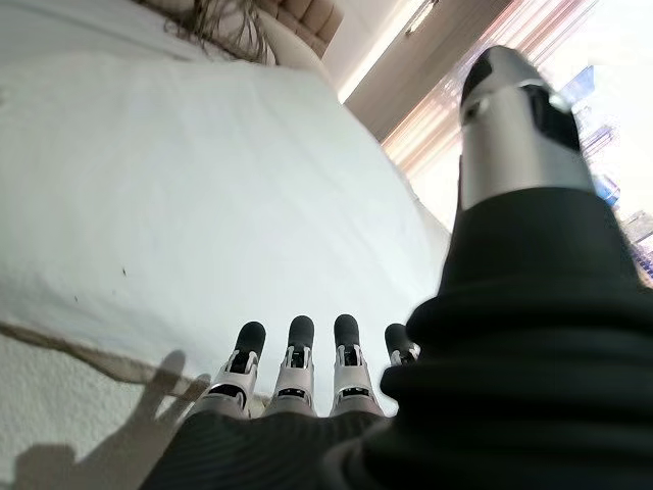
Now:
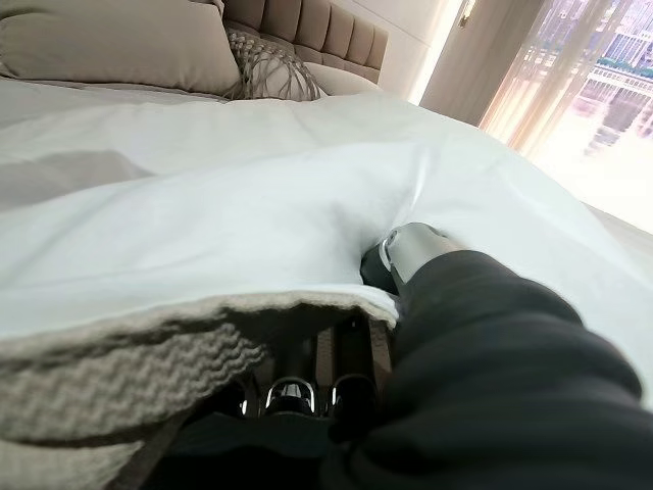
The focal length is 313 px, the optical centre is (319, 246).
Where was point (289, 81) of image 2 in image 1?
[241, 28]
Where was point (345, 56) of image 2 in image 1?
[300, 18]
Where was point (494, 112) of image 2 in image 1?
[409, 122]
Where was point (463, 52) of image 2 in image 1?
[402, 59]
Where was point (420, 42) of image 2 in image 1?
[370, 34]
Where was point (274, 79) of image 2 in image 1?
[228, 21]
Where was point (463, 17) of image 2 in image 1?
[409, 30]
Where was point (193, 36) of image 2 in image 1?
out of view
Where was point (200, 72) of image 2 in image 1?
out of view
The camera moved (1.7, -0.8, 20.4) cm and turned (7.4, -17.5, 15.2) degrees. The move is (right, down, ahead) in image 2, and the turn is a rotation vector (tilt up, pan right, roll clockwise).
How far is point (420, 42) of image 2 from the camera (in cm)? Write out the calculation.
Same point in image 1: (370, 34)
Lens distortion: small
Without the rotation = (370, 34) rotated by (-7.4, 17.5, -15.2) degrees = (412, 58)
Parallax in y = 58 - 42 = 16 px
Pixels from centre = 58 - 246 = -188 px
Depth = (focal length * move down - pixels from centre * move ahead) / parallax = (313 * (-0.8) - (-188) * 20.4) / 16 = (-250.4 - (-3835.2)) / 16 = 3584.8 / 16 = 224.1 cm
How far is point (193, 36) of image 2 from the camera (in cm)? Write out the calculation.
Same point in image 1: out of view, so can't triangulate
Depth by eye: about 90.7 cm
